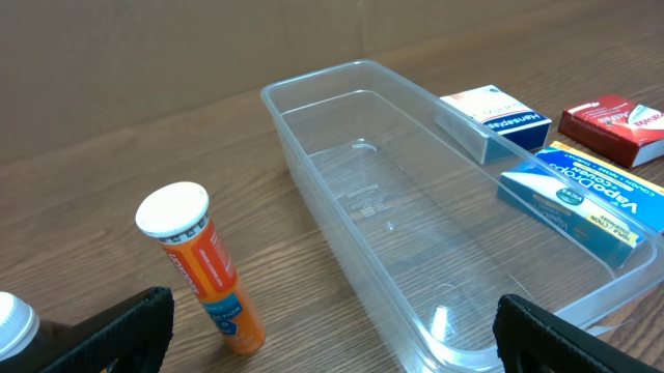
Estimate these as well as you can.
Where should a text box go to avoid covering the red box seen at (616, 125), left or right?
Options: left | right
left
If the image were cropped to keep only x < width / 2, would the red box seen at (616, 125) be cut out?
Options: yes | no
yes
